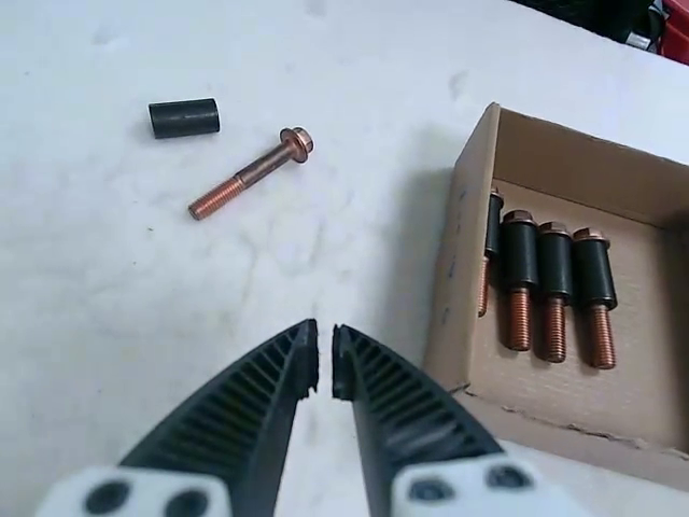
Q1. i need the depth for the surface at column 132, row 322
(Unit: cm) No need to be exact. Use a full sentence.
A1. The range from the camera to the surface at column 132, row 322 is 21 centimetres.

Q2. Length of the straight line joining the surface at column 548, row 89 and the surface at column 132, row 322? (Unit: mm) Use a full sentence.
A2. Between the surface at column 548, row 89 and the surface at column 132, row 322, the distance is 303 millimetres.

